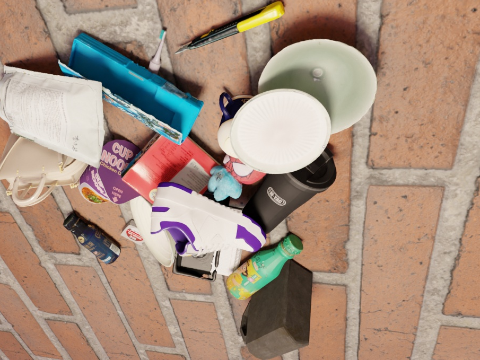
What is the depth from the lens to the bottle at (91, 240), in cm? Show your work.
Edges: (66, 217), (117, 258)
Real size across the line of sight ≈ 16.1 cm
Size in the image = √((117 - 66)² + (258 - 217)²) = 65 px
Focal length ≈ 490 px
Distance from the camera = focal length × real size / size in the image = 490 × 16.1 / 65 = 121.4 cm
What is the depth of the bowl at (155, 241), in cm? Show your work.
Edges: (132, 199), (173, 263)
Real size across the line of sight ≈ 16.7 cm
Size in the image = √((173 - 132)² + (263 - 199)²) = 76 px
Distance from the camera = focal length × real size / size in the image = 490 × 16.7 / 76 = 107.7 cm
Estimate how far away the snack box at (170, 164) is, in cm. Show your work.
Edges: (196, 143), (147, 200)
Real size across the line of sight ≈ 14.5 cm
Size in the image = √((196 - 147)² + (200 - 143)²) = 75 px
Distance from the camera = focal length × real size / size in the image = 490 × 14.5 / 75 = 94.7 cm
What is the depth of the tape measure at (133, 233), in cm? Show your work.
Edges: (122, 230), (143, 241)
Real size across the line of sight ≈ 5.8 cm
Size in the image = √((143 - 122)² + (241 - 230)²) = 24 px
Distance from the camera = focal length × real size / size in the image = 490 × 5.8 / 24 = 118.4 cm
